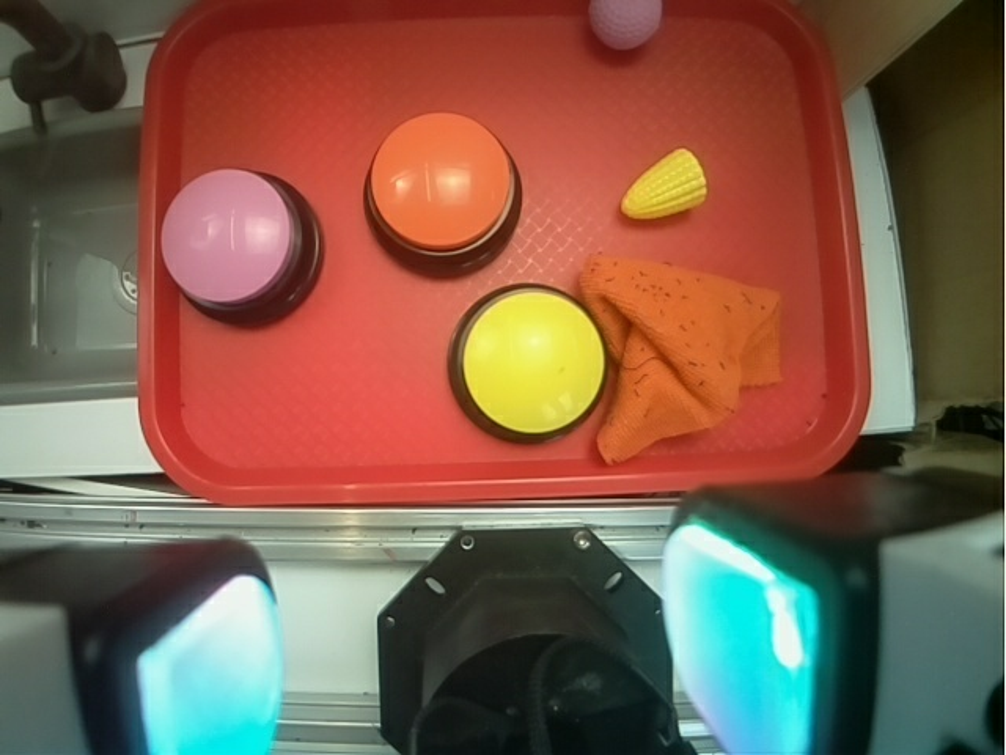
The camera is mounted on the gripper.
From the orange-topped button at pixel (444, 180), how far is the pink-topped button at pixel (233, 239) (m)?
0.11 metres

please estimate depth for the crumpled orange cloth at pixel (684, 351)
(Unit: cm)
25 centimetres

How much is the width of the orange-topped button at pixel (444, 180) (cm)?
8 centimetres

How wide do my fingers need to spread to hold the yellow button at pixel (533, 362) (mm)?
81 millimetres

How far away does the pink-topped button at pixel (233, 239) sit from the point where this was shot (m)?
0.26 metres

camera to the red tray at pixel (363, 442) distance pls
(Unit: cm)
29 centimetres

